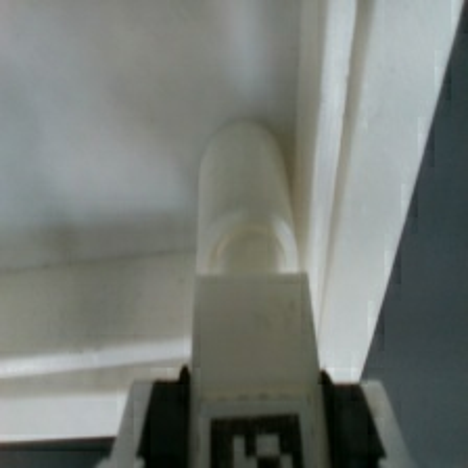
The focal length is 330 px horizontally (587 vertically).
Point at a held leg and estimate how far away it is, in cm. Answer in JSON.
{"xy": [251, 230], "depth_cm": 10.3}
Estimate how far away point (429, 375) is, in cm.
19.5
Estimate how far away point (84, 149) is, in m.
0.12
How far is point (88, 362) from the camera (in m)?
0.13
